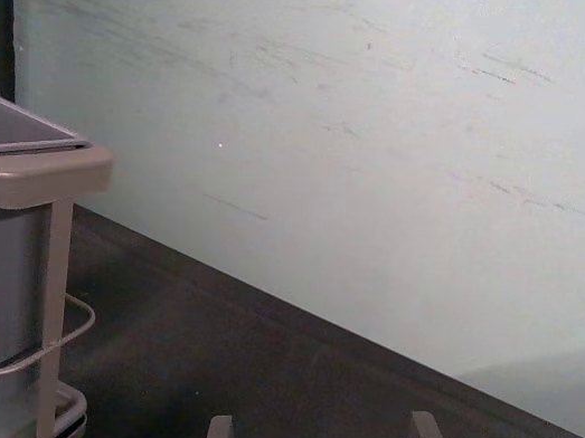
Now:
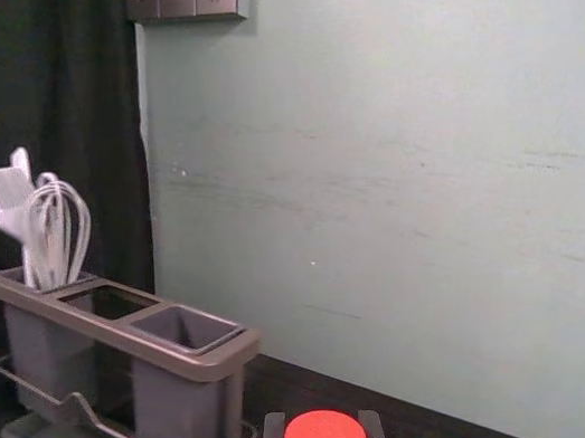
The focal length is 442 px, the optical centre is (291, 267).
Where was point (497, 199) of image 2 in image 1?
[440, 106]
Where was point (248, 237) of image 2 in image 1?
[145, 98]
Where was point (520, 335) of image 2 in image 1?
[427, 261]
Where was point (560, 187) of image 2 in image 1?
[509, 105]
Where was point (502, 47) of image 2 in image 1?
out of view
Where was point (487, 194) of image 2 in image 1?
[431, 98]
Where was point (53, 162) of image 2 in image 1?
out of view
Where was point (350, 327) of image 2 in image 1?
[250, 227]
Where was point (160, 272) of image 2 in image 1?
hidden
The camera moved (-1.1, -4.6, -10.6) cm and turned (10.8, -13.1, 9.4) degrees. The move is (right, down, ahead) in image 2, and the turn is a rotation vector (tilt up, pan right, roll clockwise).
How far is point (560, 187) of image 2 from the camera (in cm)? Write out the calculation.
Same point in image 1: (509, 105)
Lens distortion: small
Corrected for the turn = (509, 105) rotated by (-10.8, 13.1, -9.4) degrees = (606, 134)
Shift in y = 134 - 187 = -53 px
Pixels from centre = 134 - 267 = -133 px
Depth = (focal length * move down - pixels from centre * move ahead) / shift = (442 * (-4.6) - (-133) * (-10.6)) / (-53) = (-2033.2 - 1409.8) / (-53) = -3443 / (-53) = 65.0 cm
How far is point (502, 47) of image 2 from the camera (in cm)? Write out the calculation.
Same point in image 1: out of view, so can't triangulate
Estimated depth: about 63.1 cm
